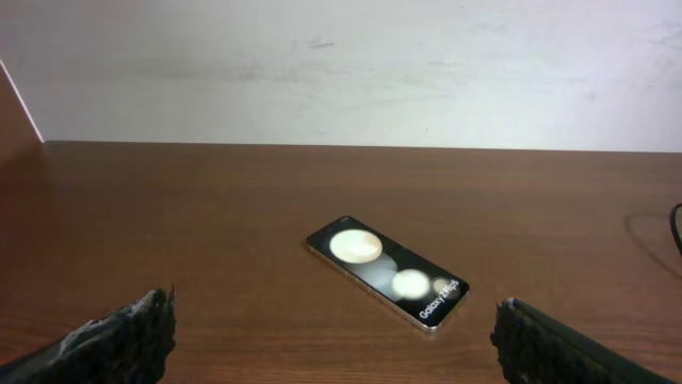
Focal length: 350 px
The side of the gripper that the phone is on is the right.
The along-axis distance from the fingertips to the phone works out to 19 cm.
